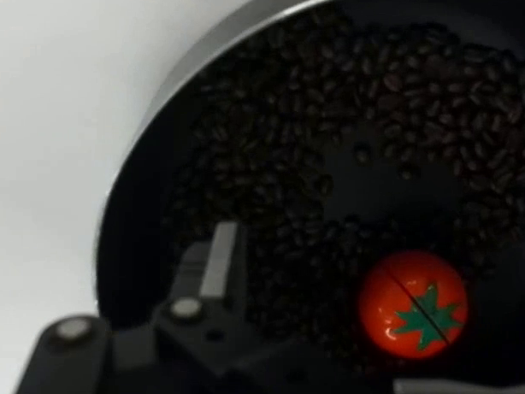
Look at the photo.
In camera coordinates, the tomato has a depth of 0.33 m.
The physical width of the tomato comes out to 0.06 m.
